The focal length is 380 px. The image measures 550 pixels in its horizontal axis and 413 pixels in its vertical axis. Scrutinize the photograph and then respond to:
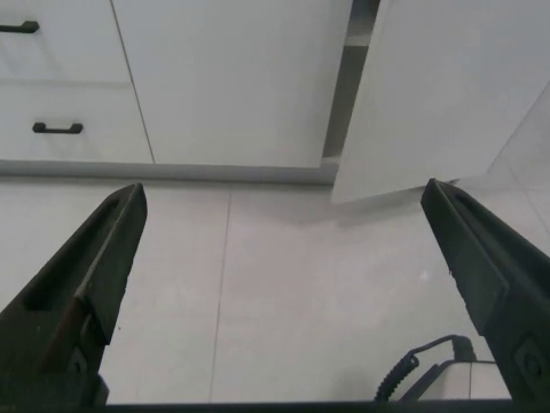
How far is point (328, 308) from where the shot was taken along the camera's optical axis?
782 millimetres

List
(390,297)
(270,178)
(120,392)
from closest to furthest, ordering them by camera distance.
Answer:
(120,392) < (390,297) < (270,178)

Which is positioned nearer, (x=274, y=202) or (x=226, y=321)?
(x=226, y=321)

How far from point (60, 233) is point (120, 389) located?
40.0 centimetres

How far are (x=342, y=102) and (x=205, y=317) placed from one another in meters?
0.52

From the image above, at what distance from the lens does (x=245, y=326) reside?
0.74m

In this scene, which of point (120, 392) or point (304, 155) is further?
point (304, 155)

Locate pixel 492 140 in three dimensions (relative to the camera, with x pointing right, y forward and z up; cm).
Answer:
(46.3, 81.5, 14.1)

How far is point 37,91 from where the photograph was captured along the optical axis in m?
0.71

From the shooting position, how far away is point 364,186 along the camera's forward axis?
2.924ft

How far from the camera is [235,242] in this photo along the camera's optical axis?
0.87 m

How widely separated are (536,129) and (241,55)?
3.655 feet

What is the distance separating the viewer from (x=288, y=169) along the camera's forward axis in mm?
957

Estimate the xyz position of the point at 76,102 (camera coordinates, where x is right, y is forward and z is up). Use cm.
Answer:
(-40.4, 73.7, 21.0)

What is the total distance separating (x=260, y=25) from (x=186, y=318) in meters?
0.57

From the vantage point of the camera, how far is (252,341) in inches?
28.62

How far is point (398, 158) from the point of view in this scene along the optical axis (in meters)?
0.84
